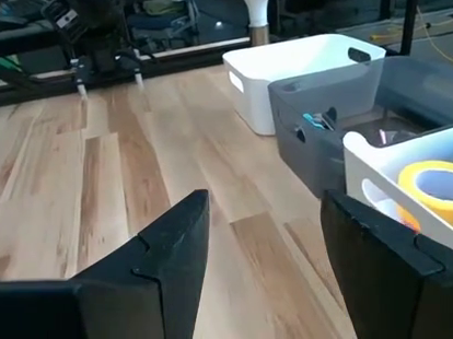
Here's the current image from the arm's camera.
Measured against the claw, the yellow roll @ (443, 195) lies right.
The fingertips would draw even with the yellow roll @ (443, 195) after a forward move of 134mm.
